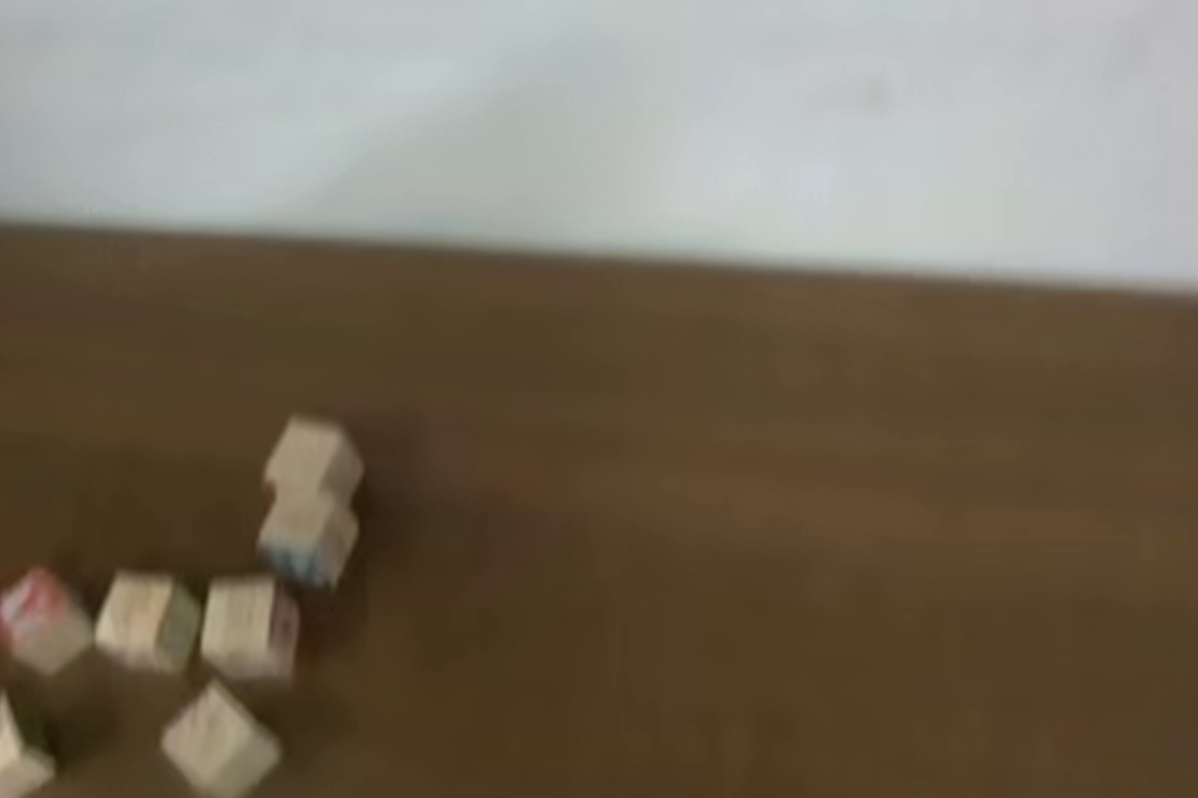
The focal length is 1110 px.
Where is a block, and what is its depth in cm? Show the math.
Pixel: (189, 751)
Edge pixels: (180, 712), (255, 787)
Apparent size = √((255 − 180)² + (787 − 712)²) = 106 px
Actual size ≈ 4.3 cm
Distance from the camera = focal length × actual size ÷ apparent size = 1110 × 4.3 ÷ 106 = 45.0 cm
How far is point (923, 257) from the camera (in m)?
0.517
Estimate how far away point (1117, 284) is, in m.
0.492
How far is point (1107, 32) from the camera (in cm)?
40.0
